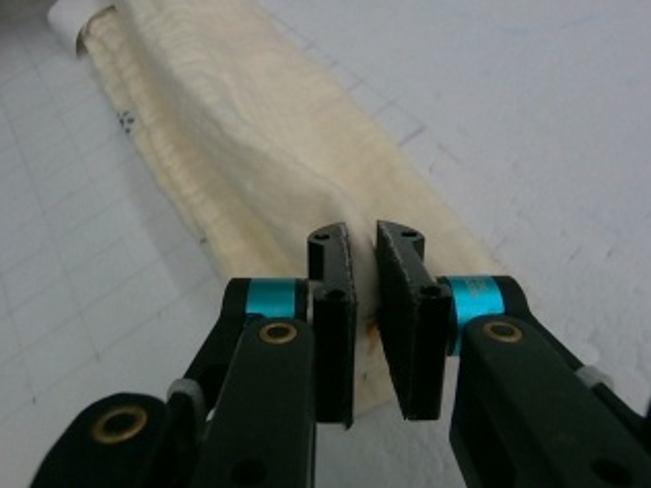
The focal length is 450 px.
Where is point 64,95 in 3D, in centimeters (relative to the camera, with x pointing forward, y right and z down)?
(23.0, -13.6, -7.8)

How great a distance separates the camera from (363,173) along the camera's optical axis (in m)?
0.150

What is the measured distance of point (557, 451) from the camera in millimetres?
47

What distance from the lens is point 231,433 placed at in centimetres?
4.9

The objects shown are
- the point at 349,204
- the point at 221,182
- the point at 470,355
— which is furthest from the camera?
the point at 221,182

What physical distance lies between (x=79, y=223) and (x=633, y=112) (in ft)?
0.695

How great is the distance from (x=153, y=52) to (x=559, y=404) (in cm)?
19.9

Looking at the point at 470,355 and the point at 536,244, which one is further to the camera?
the point at 536,244

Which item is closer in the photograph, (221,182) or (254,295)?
(254,295)

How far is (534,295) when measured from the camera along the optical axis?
13.0cm

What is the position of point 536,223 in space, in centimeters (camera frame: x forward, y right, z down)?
(14.2, 6.6, -0.6)

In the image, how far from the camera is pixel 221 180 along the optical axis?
171mm

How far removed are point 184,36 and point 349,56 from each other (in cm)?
7.2

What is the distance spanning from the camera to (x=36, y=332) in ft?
0.510

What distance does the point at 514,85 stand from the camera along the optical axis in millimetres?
175

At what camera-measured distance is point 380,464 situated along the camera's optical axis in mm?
115

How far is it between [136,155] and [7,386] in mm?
102

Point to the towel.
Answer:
[260,130]
